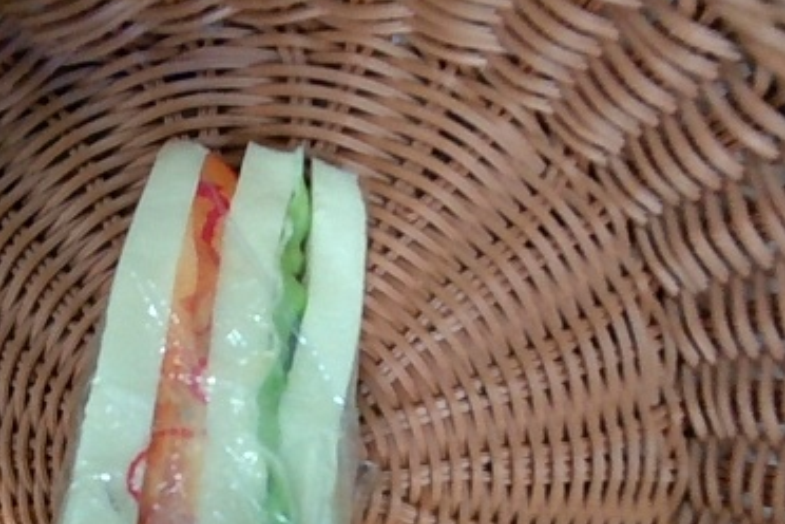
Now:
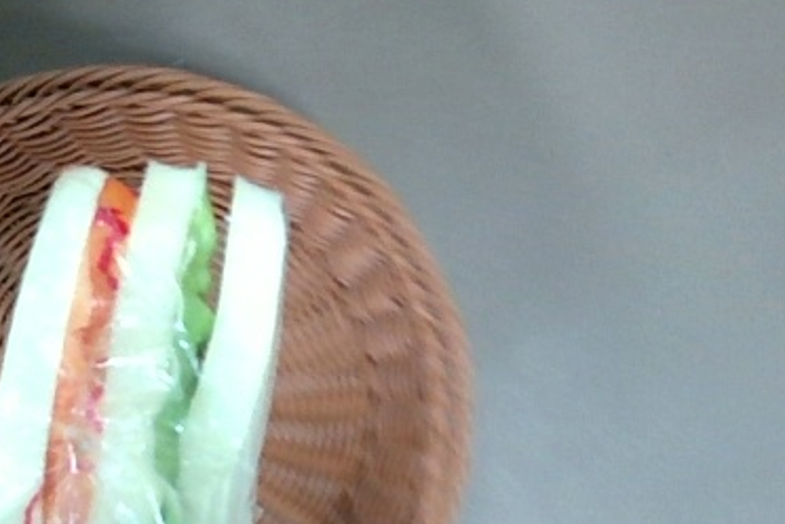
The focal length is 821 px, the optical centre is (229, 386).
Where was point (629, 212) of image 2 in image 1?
out of view
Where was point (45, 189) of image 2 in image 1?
[121, 57]
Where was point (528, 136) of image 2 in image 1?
out of view
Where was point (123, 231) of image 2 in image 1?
moved
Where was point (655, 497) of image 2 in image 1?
out of view
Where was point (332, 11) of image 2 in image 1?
out of view
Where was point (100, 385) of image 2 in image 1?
moved
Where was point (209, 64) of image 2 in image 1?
out of view
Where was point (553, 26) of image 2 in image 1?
out of view
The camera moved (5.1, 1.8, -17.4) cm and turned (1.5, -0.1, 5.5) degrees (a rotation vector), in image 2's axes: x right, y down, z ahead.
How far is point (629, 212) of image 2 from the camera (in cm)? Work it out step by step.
In image 1: out of view, so can't triangulate
Estimated depth ≈ 36.7 cm
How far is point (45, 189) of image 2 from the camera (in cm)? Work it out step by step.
In image 1: (121, 57)
Lens distortion: small
Corrected for the turn = (121, 57) rotated by (-1.5, 0.1, -5.5) degrees = (94, 93)
Shift in y = 93 − 189 = -96 px
Pixels from centre = 93 − 386 = -293 px
Depth = (focal length × move down − pixels from centre × move ahead) ÷ shift = (821 × 1.8 − (-293) × (-17.4)) ÷ (-96) = (1477.8 − 5098.2) ÷ (-96) = -3620.4 ÷ (-96) = 37.7 cm
